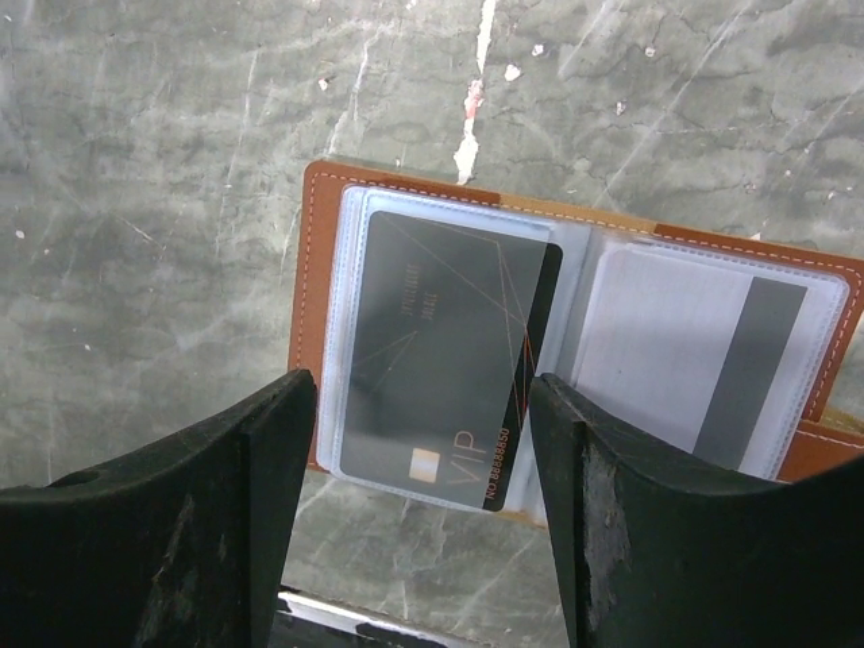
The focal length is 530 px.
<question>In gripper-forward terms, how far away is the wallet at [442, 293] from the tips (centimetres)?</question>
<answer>2.0</answer>
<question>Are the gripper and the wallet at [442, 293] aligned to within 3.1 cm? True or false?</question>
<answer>true</answer>
